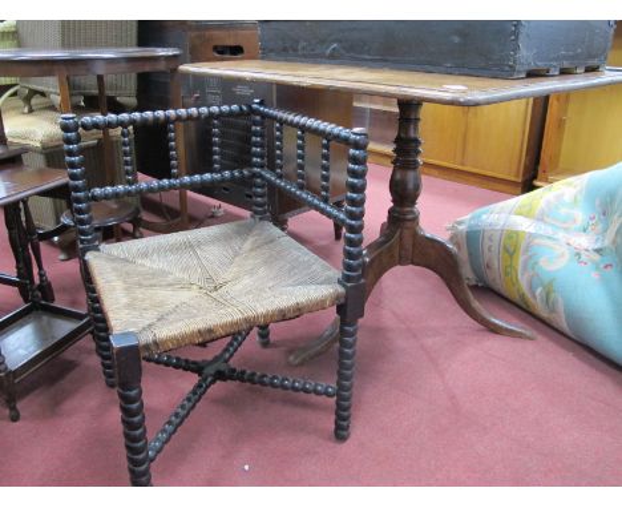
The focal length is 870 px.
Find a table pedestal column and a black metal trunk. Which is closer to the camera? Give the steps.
Table pedestal column: at (411, 241), depth ≈ 224.7 cm
Black metal trunk: at (445, 44), depth ≈ 188.0 cm
Compare the depths: 188.0 < 224.7
Closer to the camera: black metal trunk
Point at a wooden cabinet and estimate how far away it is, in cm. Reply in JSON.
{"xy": [465, 140], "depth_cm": 380.3}
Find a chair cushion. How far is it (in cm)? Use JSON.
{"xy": [209, 283], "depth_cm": 178.9}
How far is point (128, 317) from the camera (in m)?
1.611
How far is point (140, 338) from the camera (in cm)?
155.5
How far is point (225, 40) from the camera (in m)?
2.926
